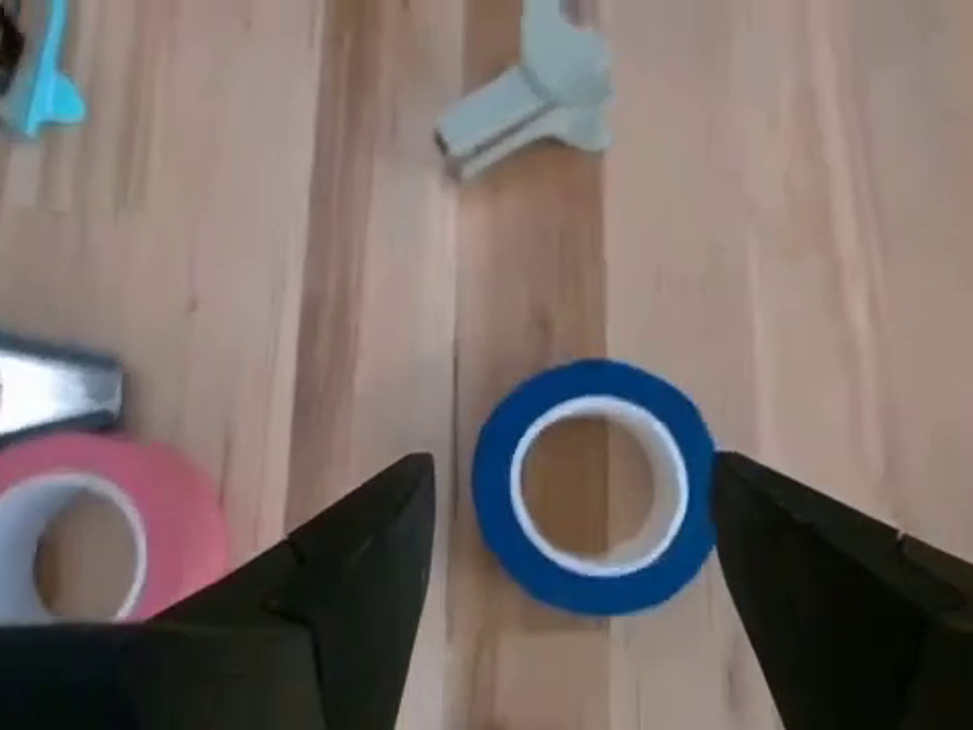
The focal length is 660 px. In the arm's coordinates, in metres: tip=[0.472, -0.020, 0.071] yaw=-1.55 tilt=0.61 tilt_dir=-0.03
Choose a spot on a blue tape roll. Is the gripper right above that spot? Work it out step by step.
Blue tape roll: pixel (599, 580)
Where the gripper would land: (550, 500)
Error right in the image: about 0.010 m
Error up in the image: about -0.020 m
Image right, in the arm's axes = (cos(yaw), sin(yaw)) = (cos(-1.55), sin(-1.55)) = (0.021, -1.000)
Image up, in the arm's axes = (-sin(yaw), cos(yaw)) = (1.000, 0.021)
Move = error right * image right + error up * image up = 0.010 * (0.021, -1.000) + (-0.020) * (1.000, 0.021) = (-0.020, -0.010) m
New position = tip + move = (0.472, -0.020) + (-0.020, -0.010) = (0.452, -0.030) m
Length of the move = sqrt((-0.020)^2 + (-0.010)^2) = 0.022 m
Lined up (within 0.02 m)? 0.022 >= 0.02, so no
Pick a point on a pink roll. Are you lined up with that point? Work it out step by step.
Pink roll: pixel (61, 548)
Where the gripper would land: (550, 500)
Error right in the image: about -0.129 m
Error up in the image: about -0.013 m
Image right, in the arm's axes = (cos(yaw), sin(yaw)) = (cos(-1.55), sin(-1.55)) = (0.021, -1.000)
Image up, in the arm's axes = (-sin(yaw), cos(yaw)) = (1.000, 0.021)
Move = error right * image right + error up * image up = -0.129 * (0.021, -1.000) + (-0.013) * (1.000, 0.021) = (-0.016, 0.129) m
New position = tip + move = (0.472, -0.020) + (-0.016, 0.129) = (0.456, 0.109) m
Length of the move = sqrt((-0.016)^2 + 0.129^2) = 0.130 m
Lined up (within 0.02 m)? 0.130 >= 0.02, so no
